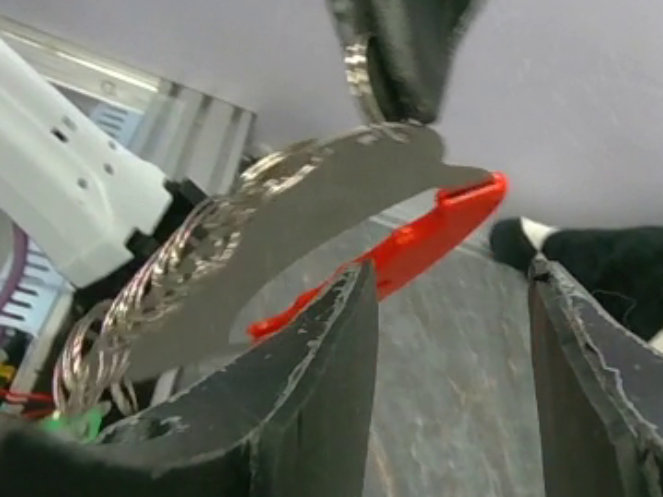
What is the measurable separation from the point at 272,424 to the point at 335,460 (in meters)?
0.024

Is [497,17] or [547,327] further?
[497,17]

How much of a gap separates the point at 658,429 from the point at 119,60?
2.446 feet

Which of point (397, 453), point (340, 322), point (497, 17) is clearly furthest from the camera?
point (497, 17)

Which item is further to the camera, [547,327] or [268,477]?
[547,327]

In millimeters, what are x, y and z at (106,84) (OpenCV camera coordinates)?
(-194, -146, 733)

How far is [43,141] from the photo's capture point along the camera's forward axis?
0.418 m

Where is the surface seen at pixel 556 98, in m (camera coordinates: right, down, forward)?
(0.215, -0.142, 0.732)

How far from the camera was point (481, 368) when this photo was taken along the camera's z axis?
2.224ft

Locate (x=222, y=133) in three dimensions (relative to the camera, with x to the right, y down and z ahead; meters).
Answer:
(-0.096, -0.106, 0.749)

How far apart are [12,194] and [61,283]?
0.165 meters

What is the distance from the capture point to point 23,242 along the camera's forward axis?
0.578 m

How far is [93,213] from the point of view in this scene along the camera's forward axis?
16.85 inches

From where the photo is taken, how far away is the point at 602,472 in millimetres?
72

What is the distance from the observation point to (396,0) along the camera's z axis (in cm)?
16.5

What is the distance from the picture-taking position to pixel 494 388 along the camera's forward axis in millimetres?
667

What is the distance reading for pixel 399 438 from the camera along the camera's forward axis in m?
0.604

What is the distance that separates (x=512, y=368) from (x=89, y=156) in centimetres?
41.1

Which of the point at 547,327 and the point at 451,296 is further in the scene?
the point at 451,296

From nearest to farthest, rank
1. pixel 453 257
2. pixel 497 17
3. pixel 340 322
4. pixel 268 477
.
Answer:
pixel 268 477 → pixel 340 322 → pixel 497 17 → pixel 453 257

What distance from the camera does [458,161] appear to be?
819 mm

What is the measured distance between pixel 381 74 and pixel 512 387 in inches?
21.75

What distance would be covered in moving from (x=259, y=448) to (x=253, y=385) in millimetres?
21
